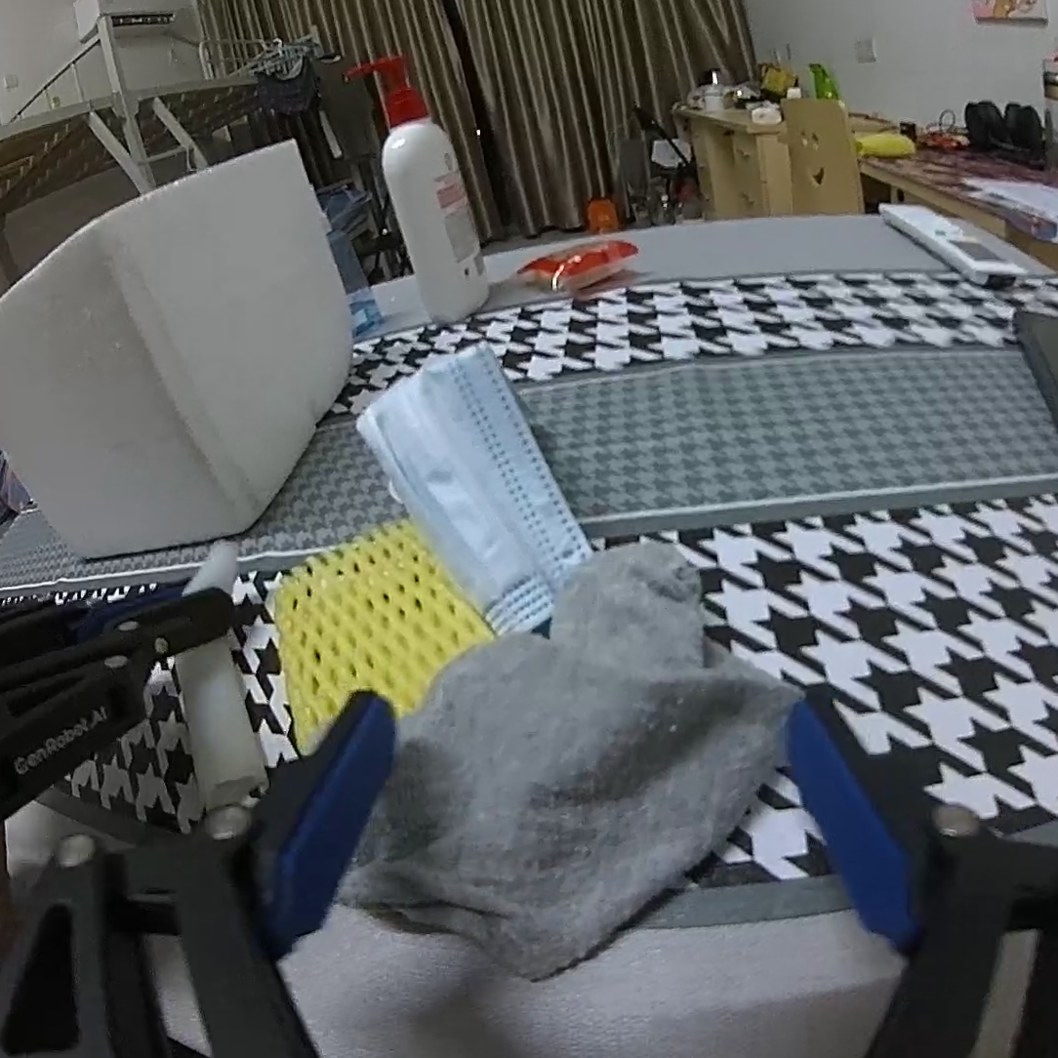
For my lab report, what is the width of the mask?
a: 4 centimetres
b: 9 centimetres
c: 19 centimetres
a: 4 centimetres
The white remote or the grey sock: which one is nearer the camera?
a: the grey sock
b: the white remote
a: the grey sock
